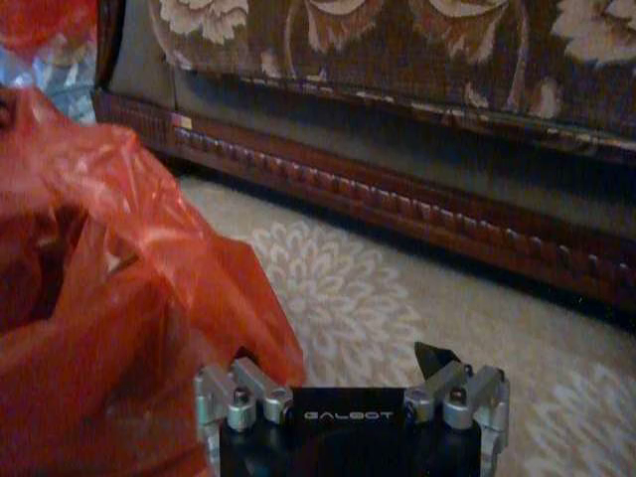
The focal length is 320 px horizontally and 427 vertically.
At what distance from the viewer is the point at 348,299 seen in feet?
2.02

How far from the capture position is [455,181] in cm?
56.4

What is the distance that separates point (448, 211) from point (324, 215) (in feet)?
1.05

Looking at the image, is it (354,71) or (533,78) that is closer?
(533,78)

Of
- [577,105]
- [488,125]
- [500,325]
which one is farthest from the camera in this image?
[500,325]

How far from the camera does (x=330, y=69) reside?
19.18 inches

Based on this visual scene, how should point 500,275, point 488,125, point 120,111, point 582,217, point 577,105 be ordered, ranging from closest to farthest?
point 577,105 → point 488,125 → point 582,217 → point 500,275 → point 120,111

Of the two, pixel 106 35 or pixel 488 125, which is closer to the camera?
pixel 488 125

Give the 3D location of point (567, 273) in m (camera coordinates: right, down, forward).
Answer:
(0.412, 0.037, 0.534)

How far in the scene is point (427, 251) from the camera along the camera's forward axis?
0.73 meters

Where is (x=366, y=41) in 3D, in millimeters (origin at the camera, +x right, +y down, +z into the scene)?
(64, -216, 455)

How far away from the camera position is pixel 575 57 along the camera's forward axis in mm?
371

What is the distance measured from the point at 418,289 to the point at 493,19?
0.37 metres

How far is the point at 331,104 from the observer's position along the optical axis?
60.2 cm

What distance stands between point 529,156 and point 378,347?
1.089 feet

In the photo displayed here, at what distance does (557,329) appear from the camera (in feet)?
1.92

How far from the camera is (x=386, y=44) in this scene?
446mm

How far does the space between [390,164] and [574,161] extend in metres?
0.28

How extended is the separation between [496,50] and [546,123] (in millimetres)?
93

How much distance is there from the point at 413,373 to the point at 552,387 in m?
0.22

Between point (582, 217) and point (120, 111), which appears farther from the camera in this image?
point (120, 111)

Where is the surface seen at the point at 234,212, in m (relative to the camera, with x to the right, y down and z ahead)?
(-0.214, -0.060, 0.794)

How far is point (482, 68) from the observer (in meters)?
0.41
